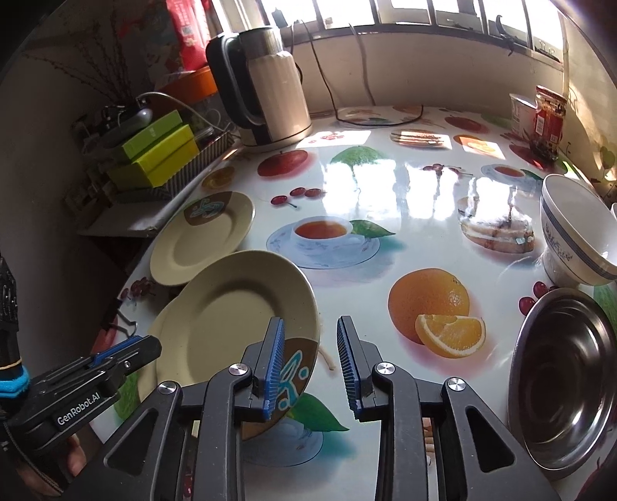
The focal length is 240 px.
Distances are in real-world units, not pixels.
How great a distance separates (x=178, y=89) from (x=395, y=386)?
64.0cm

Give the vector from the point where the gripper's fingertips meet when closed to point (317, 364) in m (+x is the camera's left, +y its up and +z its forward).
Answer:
(-0.005, -0.033, 0.022)

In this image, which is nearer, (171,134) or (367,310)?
(367,310)

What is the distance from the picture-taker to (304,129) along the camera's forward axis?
390mm

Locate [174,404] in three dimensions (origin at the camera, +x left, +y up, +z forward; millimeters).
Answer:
(42, -45, 56)

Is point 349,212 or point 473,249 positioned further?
point 349,212

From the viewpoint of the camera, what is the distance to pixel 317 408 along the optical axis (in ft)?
0.431

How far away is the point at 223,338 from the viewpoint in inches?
6.47

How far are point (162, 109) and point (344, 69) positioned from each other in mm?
460

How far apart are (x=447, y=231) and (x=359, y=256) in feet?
0.291

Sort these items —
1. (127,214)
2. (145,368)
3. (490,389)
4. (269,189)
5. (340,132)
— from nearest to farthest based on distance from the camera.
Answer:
(490,389), (145,368), (269,189), (340,132), (127,214)

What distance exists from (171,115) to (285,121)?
0.866ft

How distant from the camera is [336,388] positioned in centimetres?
13.7

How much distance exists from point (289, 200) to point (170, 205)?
0.259 metres

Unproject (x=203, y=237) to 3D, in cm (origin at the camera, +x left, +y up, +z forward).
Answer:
(12.3, 2.9, 26.0)

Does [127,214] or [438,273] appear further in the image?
[127,214]

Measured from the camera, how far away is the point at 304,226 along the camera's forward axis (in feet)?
0.788

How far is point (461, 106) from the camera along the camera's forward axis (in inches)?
15.78

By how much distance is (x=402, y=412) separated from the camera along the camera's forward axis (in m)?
0.054

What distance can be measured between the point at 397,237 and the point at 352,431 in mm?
160

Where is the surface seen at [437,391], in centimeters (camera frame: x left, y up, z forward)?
(-4.6, -4.6, 6.6)

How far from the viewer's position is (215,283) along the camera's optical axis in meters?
0.187

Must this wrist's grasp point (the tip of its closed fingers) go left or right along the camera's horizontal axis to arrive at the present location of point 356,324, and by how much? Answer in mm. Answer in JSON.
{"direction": "right", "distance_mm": 33}

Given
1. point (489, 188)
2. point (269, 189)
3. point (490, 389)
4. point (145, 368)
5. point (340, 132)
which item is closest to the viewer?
point (490, 389)

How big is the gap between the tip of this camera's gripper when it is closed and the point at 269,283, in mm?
52

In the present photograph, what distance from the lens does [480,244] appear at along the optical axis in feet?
0.567

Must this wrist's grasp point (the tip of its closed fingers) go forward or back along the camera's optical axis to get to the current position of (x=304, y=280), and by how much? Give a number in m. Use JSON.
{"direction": "forward", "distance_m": 0.021}
